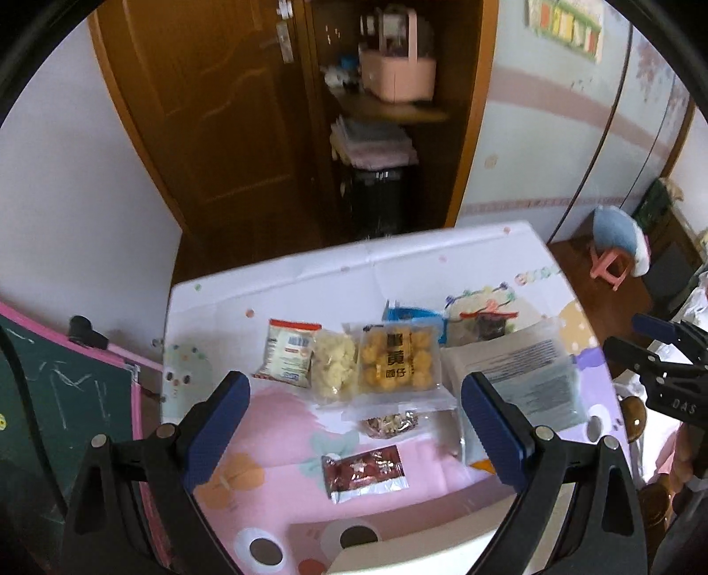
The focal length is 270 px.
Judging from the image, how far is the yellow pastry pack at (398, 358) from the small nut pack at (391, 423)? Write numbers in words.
Seven centimetres.
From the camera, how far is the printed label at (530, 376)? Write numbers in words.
Twenty-three centimetres.
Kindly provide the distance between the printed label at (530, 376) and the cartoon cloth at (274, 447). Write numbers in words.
Twenty-nine centimetres.
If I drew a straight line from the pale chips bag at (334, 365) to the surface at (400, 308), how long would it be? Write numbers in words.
Eleven centimetres.
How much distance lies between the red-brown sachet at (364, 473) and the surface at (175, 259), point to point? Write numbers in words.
One hundred forty-four centimetres.
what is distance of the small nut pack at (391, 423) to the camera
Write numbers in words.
Twenty-six centimetres.
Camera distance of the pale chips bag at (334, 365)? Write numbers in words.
Twenty-eight centimetres.
